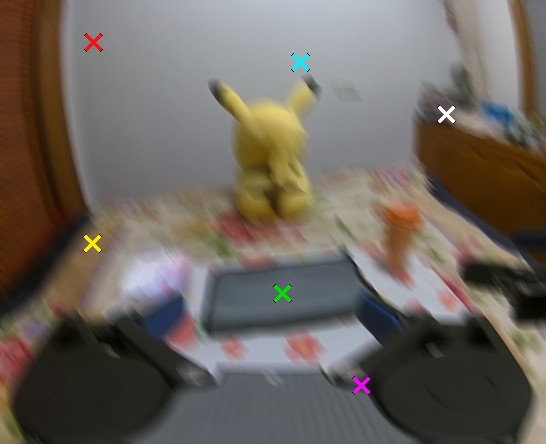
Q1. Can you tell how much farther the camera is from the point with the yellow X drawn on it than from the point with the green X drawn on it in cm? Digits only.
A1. 21.0

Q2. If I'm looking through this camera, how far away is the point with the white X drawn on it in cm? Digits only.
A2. 144.1

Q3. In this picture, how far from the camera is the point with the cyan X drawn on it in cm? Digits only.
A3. 151.2

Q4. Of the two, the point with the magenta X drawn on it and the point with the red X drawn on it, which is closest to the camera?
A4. point with the magenta X drawn on it

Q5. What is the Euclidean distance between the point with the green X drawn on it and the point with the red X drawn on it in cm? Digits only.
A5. 199.6

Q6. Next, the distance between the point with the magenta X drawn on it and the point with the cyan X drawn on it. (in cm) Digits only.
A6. 182.1

